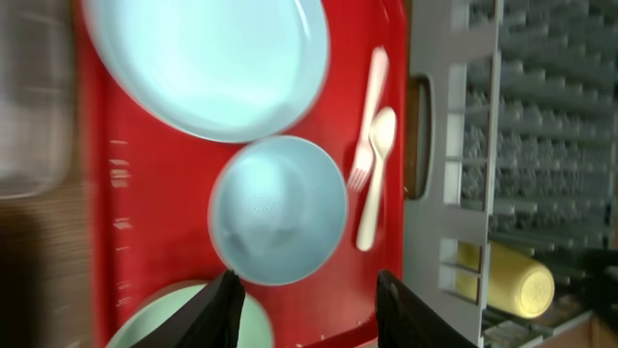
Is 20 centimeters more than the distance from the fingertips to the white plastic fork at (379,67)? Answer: Nope
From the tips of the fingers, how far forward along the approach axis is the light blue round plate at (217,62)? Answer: ~0.204 meters
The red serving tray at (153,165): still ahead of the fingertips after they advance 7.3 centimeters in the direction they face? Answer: Yep
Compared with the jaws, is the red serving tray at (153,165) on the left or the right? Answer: Left
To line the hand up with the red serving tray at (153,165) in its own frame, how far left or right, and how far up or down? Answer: Left: 0.121 meters / down: 0.028 meters
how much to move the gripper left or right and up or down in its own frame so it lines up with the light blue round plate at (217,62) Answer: Left: 0.076 meters / up: 0.042 meters
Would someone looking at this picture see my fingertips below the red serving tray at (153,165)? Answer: Yep
